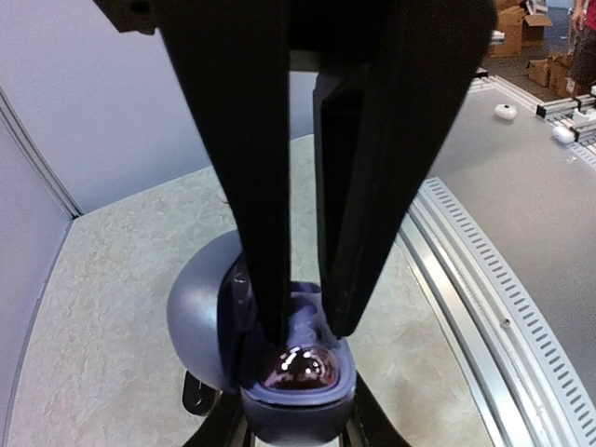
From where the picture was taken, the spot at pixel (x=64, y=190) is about 28.5 inches away.
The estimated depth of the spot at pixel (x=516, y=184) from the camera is 17.7 inches.
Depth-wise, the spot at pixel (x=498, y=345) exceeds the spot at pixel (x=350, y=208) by 8.9 inches.
